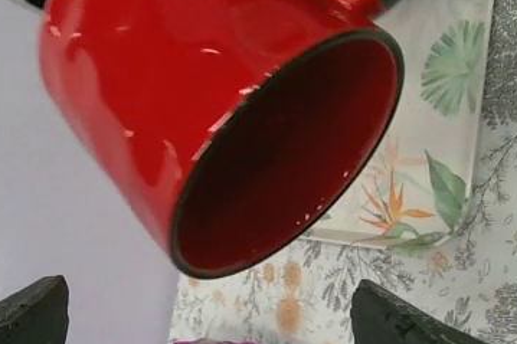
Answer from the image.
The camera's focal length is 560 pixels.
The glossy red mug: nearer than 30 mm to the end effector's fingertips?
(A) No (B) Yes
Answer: (A) No
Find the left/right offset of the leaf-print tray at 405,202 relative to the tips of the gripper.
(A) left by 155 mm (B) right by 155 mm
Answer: (B) right by 155 mm
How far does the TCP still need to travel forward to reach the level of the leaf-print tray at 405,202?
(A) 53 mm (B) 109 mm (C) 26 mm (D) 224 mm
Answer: (D) 224 mm
